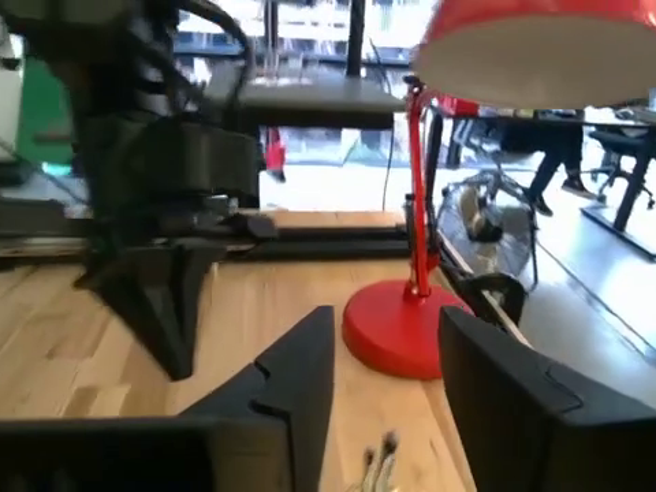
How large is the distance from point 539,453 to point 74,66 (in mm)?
255

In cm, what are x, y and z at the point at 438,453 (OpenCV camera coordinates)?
(8.9, 16.7, 35.1)

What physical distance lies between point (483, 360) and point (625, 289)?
108.10 inches

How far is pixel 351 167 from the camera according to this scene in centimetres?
371.0

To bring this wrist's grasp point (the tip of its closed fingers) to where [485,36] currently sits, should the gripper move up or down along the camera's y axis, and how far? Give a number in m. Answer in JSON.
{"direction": "up", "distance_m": 0.112}

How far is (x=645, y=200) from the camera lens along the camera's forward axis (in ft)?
10.751

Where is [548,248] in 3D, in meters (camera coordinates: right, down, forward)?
(1.398, 0.012, 2.726)

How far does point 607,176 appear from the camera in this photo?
335.2 cm

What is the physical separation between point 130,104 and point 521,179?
319.9 centimetres

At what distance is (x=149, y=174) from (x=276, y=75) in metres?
1.049

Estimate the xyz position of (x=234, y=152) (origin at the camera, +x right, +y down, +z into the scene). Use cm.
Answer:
(-5.0, -5.1, 24.4)

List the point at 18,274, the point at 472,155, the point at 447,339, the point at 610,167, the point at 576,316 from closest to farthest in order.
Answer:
the point at 447,339
the point at 18,274
the point at 576,316
the point at 472,155
the point at 610,167

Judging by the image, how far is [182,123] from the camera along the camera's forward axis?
9.33 inches

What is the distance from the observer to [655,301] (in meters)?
2.204

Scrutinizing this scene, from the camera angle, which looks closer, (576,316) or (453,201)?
(576,316)

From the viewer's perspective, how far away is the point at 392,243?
0.654 metres

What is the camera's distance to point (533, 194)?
2.980 m

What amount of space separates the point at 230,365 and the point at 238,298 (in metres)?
0.117

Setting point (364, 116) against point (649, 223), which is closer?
point (364, 116)

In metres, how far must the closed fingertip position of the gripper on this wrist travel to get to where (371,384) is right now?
0.328

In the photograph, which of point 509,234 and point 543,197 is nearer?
point 509,234

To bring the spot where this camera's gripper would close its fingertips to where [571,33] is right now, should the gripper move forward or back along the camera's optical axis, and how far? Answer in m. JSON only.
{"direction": "forward", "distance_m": 0.069}

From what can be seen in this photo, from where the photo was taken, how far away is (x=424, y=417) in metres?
0.383

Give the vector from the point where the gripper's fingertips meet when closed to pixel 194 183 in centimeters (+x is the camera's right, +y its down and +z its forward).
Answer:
(-8.5, -5.1, 12.4)

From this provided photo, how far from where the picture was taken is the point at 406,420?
0.379 metres

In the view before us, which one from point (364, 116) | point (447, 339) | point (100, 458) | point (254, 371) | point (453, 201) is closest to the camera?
point (100, 458)

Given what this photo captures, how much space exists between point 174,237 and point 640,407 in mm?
249
